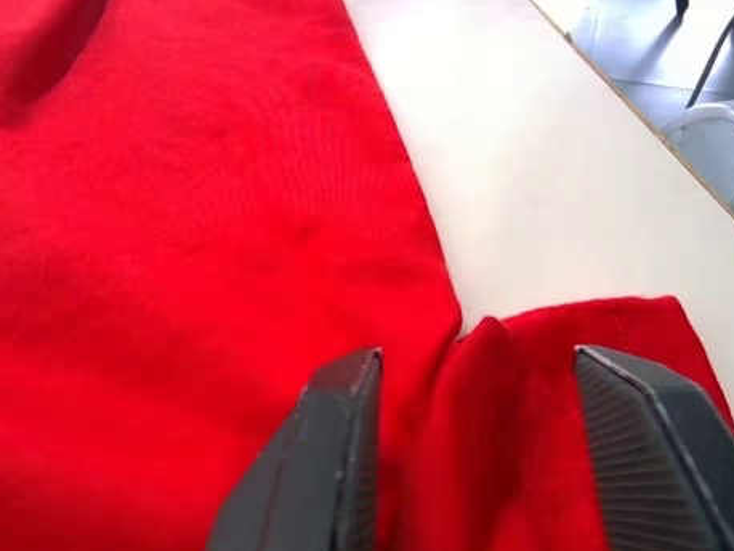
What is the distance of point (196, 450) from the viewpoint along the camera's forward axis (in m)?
0.11

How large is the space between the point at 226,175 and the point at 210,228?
2.1 centimetres

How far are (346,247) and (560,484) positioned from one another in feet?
0.24

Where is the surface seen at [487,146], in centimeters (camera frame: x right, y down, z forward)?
(3.4, -3.6, 17.8)

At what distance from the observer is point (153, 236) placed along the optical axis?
150mm

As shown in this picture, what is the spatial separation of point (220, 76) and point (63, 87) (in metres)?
0.05

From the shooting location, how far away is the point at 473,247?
14.9cm

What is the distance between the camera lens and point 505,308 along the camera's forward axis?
0.13 m

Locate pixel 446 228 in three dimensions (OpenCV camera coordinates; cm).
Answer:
(1.9, -1.1, 15.3)

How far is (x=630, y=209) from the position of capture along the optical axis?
0.525 ft

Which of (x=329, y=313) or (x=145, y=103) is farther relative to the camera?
(x=145, y=103)

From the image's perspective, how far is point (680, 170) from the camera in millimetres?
169

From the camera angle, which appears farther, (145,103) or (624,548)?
(145,103)

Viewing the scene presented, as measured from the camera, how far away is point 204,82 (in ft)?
0.65

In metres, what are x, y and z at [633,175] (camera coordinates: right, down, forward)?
(0.072, -0.027, 0.169)

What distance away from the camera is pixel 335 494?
0.06m

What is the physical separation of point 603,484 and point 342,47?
16.7 centimetres

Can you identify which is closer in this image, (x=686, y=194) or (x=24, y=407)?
(x=24, y=407)

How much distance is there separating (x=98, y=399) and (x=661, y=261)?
126 mm

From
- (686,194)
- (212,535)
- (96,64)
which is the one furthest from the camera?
(96,64)

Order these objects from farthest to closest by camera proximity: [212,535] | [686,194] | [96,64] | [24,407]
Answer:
1. [96,64]
2. [686,194]
3. [24,407]
4. [212,535]

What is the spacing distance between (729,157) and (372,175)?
247 millimetres

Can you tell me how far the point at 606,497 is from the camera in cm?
7.9
